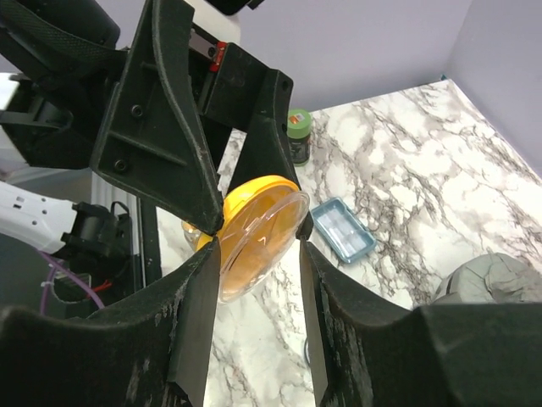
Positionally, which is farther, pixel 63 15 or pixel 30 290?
pixel 30 290

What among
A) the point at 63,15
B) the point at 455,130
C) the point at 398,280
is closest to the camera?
the point at 63,15

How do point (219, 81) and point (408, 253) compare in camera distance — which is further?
point (408, 253)

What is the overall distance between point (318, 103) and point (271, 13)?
0.818ft

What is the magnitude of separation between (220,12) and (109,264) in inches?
17.60

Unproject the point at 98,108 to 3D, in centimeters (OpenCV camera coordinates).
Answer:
(-13.0, -7.2, 24.5)

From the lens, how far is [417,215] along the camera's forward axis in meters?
0.591

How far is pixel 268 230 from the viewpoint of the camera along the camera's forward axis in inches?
6.98

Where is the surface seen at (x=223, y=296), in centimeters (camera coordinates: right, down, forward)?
(-2.7, 4.9, 17.9)

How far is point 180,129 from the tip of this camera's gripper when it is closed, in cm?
7.0

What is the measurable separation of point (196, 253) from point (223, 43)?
5.88 inches

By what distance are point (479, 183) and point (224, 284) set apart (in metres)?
0.612

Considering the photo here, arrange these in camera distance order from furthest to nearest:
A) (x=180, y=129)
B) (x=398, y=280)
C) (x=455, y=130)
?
(x=455, y=130)
(x=398, y=280)
(x=180, y=129)

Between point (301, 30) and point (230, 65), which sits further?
point (301, 30)

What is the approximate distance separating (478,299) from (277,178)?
0.361 m

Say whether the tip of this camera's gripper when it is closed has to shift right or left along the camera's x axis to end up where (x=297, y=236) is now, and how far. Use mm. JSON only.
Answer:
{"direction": "right", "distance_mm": 21}

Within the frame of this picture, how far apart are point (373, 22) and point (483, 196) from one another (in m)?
0.394

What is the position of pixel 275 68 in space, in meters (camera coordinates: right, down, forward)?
(0.005, -0.279, 0.675)

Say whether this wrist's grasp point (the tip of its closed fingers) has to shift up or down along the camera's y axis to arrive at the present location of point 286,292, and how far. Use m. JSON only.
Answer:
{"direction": "down", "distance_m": 0.121}

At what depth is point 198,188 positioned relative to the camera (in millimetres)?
152

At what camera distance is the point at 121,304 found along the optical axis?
81 mm

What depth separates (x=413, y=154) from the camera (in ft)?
2.176

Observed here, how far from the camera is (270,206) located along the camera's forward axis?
0.168 metres

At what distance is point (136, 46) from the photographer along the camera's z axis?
0.536 ft

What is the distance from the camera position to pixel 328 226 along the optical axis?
0.583 meters

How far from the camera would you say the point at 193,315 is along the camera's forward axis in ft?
0.308

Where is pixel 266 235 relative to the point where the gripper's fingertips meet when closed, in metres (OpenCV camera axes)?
(0.002, -0.004, 0.030)
